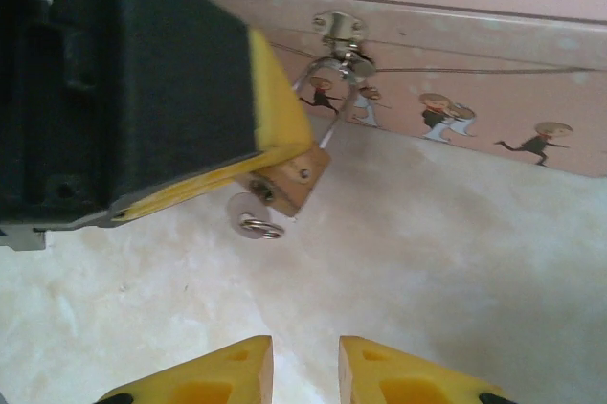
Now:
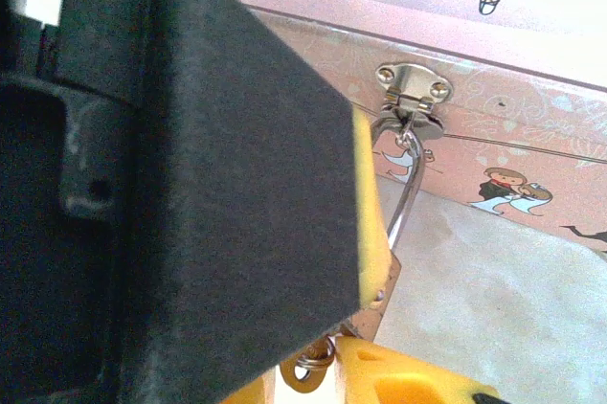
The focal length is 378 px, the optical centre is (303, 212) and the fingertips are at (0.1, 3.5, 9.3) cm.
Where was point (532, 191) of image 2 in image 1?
[459, 112]
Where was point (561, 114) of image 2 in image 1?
[444, 34]
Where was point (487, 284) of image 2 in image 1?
[456, 195]
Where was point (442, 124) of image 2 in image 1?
[372, 60]
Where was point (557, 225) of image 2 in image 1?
[491, 143]
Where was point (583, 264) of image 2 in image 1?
[531, 173]
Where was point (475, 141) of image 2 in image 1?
[400, 71]
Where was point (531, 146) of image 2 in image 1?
[440, 68]
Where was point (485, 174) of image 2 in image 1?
[421, 102]
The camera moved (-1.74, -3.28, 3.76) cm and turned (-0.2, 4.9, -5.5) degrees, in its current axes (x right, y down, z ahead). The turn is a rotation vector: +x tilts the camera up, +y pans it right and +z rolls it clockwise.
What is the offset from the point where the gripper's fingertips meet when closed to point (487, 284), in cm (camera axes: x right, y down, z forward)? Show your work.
Match in image 1: (456, 195)
Lens distortion: small
With the camera's turn undone = (456, 195) rotated by (0.2, -4.9, 5.5) degrees = (421, 207)
Shift in y = 207 - 284 = -77 px
Pixels from centre = 207 - 212 = -5 px
Depth = (focal length * move down - pixels from centre * move ahead) / shift = (378 * (-3.28) - (-5) * 3.76) / (-77) = (-1239.84 - (-18.8)) / (-77) = -1221.04 / (-77) = 15.9 cm
Right of the camera = (x - centre x) * depth / focal length = (487 - 303) * 15.9 / 378 = 7.7 cm
Down from the camera = (y - centre y) * depth / focal length = (284 - 212) * 15.9 / 378 = 3.0 cm
Offset = (right, down, depth) - fingertips = (7.7, 3.0, 15.9) - (0.1, 3.5, 9.3) = (7.6, -0.5, 6.6) cm
Between the fingers? no
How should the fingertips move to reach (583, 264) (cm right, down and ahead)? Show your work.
Match in image 1: (531, 173)
Lens distortion: small
With the camera's turn undone = (531, 173) rotated by (0.2, -4.9, 5.5) degrees = (492, 193)
Shift in x = 492 - 583 = -91 px
Pixels from centre = 492 - 303 = 189 px
Depth = (focal length * move right - pixels from centre * move ahead) / shift = (378 * (-1.74) - 189 * 3.76) / (-91) = (-657.72 - 710.64) / (-91) = -1368.36 / (-91) = 15.0 cm
Right of the camera = (x - centre x) * depth / focal length = (583 - 303) * 15.0 / 378 = 11.1 cm
Down from the camera = (y - centre y) * depth / focal length = (264 - 212) * 15.0 / 378 = 2.1 cm
Offset = (right, down, depth) - fingertips = (11.1, 2.1, 15.0) - (0.1, 3.5, 9.3) = (11.0, -1.4, 5.7) cm
Between the fingers? no
